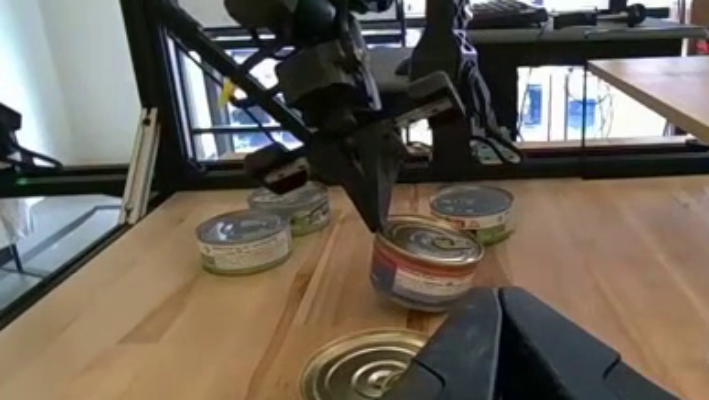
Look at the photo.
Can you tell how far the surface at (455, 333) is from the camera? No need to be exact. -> 83 mm
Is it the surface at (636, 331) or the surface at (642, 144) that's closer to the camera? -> The surface at (636, 331)
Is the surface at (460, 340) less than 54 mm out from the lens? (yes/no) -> No
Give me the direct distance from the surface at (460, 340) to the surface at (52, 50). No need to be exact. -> 3562 mm
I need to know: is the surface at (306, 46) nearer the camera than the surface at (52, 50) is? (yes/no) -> Yes
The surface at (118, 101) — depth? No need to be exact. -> 3292 mm
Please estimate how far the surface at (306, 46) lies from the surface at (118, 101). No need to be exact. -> 3058 mm
